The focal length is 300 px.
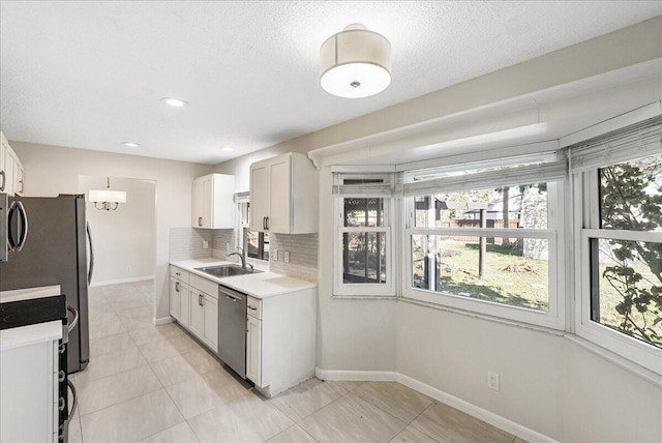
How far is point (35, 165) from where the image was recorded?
3.36 metres

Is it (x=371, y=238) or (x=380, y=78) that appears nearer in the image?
(x=380, y=78)

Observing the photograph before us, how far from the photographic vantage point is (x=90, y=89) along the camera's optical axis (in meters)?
2.02

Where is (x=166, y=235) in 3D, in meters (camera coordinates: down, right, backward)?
(0.20, -2.35, -4.20)

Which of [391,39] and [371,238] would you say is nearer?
[391,39]

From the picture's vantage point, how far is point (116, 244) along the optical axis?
650 cm

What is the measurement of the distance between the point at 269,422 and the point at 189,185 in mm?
3484

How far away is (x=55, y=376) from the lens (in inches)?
62.3

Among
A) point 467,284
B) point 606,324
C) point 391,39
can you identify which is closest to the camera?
point 391,39

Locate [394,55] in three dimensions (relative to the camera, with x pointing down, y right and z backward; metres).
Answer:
(-0.89, 0.34, -1.59)

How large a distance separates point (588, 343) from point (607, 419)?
0.39 m

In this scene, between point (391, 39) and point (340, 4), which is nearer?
point (340, 4)

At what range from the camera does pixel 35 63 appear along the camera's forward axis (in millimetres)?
1675

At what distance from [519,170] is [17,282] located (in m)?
4.18

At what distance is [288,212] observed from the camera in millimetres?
2773

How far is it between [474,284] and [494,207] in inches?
24.8

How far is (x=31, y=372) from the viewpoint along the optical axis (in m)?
1.50

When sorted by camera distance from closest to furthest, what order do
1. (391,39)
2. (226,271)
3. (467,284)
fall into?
1. (391,39)
2. (467,284)
3. (226,271)

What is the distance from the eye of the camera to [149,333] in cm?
379

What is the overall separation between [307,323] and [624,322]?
7.28 feet

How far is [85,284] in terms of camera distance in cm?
285

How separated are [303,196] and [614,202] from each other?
2.23 meters

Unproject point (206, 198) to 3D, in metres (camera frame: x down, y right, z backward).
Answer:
(-0.32, -1.74, -4.11)
